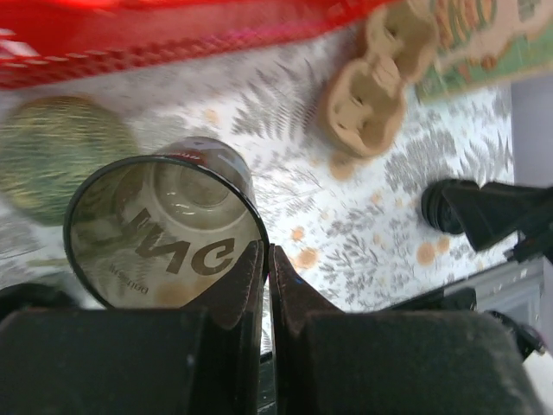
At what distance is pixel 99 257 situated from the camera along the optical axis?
16.2 centimetres

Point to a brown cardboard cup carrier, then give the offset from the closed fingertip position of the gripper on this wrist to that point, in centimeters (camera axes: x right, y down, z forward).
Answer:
(371, 86), offset (13.1, -17.5, 27.8)

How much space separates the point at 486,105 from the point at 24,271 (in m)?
0.719

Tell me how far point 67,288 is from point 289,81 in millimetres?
363

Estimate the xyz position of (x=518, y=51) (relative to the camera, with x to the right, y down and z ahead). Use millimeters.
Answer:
(284, -181, 381)

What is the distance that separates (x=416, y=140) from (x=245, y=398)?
54.0 cm

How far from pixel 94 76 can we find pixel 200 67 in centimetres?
11.7

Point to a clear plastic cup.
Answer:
(164, 225)

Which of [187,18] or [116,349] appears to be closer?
[116,349]

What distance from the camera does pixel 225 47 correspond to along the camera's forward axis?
0.369 m

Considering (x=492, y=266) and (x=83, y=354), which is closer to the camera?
(x=83, y=354)

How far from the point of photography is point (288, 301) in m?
0.083

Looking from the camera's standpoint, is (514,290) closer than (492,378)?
No

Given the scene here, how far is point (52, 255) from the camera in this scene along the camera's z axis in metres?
0.362

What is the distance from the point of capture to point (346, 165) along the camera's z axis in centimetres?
48.8

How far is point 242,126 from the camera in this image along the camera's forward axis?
427 millimetres

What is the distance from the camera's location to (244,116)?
16.80 inches

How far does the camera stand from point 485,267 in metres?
0.616

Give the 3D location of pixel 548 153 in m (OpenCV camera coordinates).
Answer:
(0.500, -0.102, 0.601)

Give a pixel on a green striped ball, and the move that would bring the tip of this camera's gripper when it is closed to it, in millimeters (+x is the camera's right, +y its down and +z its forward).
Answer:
(60, 160), offset (-157, -56, 104)
